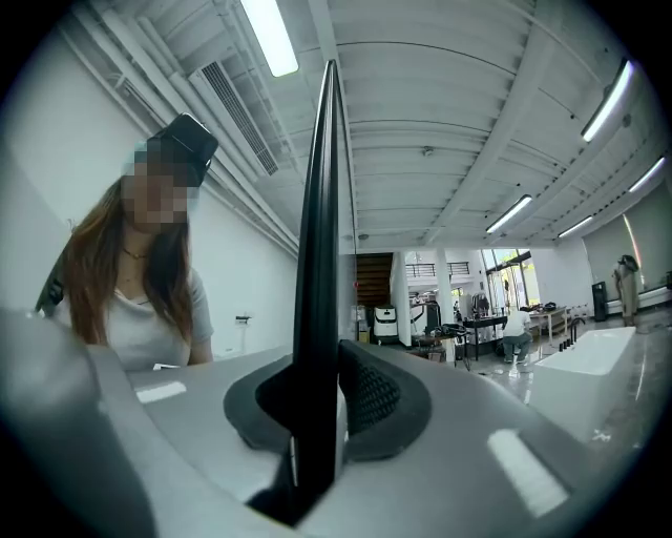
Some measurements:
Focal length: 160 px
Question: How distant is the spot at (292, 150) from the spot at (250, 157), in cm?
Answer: About 44.0 cm.

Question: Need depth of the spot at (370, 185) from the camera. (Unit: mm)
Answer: About 1879 mm.

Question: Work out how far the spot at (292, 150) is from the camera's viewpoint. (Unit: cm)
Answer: About 130.3 cm.

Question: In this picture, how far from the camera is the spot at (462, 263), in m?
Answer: About 5.272 m.

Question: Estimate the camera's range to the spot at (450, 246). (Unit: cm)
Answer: About 305.3 cm.

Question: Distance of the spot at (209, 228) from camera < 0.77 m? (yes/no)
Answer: No.

